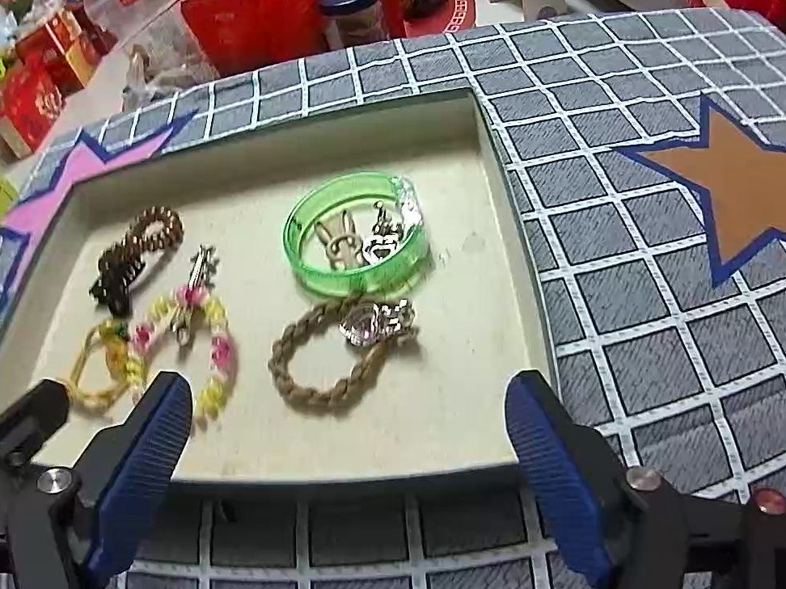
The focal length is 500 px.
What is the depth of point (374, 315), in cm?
21.4
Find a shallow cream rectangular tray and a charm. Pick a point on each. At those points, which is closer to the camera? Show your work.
Shallow cream rectangular tray: pixel (429, 414), depth ≈ 18.8 cm
Charm: pixel (370, 324), depth ≈ 21.5 cm
Comparison: 18.8 < 21.5
Closer to the camera: shallow cream rectangular tray
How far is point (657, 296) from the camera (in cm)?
19.2
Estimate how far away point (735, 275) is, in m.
0.184
